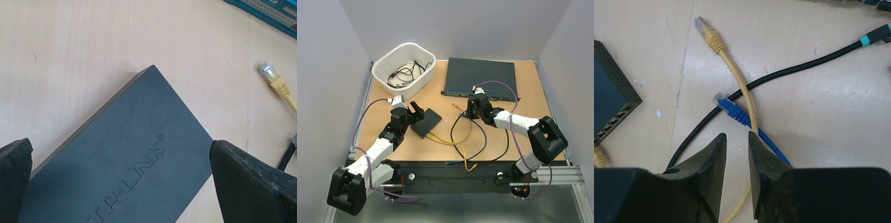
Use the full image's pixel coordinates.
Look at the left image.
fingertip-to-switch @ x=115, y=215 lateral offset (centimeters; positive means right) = -0.7
